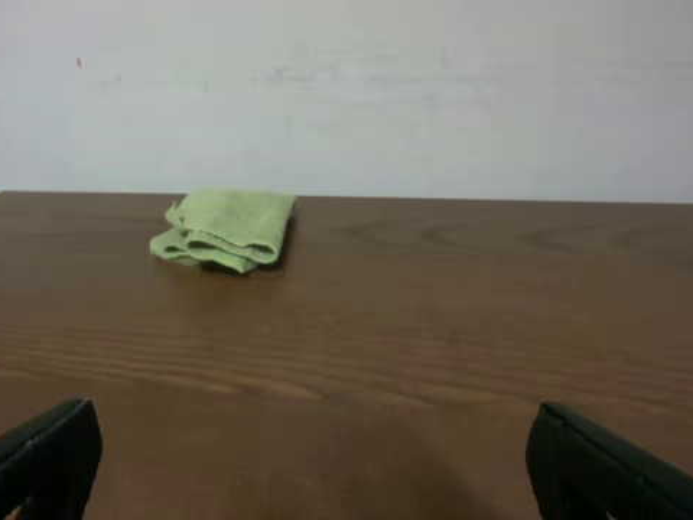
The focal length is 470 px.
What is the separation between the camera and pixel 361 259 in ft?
1.610

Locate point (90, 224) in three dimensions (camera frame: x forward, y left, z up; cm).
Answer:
(56.0, 32.0, 4.4)

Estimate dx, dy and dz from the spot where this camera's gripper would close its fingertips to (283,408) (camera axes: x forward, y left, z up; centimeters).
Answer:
(22.3, 3.5, -6.7)

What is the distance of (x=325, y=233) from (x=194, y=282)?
162 mm

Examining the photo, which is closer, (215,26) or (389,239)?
(389,239)

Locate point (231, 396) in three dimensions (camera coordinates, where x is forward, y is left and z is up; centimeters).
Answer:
(32.6, 8.1, -9.6)

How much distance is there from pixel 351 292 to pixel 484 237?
0.182 meters

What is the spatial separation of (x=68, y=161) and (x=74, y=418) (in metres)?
0.702

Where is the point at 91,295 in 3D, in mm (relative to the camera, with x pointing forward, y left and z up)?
(430, 244, -34)

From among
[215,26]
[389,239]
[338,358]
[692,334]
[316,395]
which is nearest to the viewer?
[316,395]

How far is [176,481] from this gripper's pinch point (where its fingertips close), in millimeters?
218

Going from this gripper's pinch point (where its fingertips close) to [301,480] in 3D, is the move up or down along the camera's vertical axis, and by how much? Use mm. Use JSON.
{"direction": "down", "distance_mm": 94}

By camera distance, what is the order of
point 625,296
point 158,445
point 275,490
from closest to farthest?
point 275,490 < point 158,445 < point 625,296

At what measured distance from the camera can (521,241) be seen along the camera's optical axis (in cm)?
52.1

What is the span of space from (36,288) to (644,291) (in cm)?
57.3

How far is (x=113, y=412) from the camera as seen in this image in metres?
0.310

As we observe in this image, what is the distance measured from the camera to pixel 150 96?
2.008ft

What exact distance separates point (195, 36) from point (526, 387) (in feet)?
1.774

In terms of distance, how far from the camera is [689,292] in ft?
1.443

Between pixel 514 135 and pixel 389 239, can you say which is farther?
pixel 514 135

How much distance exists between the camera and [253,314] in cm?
40.8

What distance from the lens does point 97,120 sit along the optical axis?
63.1cm

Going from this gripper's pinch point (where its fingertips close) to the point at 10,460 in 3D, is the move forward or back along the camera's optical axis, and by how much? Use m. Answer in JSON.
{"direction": "back", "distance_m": 0.030}

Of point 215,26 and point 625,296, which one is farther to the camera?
point 215,26

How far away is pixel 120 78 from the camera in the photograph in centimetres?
60.3

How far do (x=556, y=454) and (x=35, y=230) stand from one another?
2.065ft

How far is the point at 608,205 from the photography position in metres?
0.603
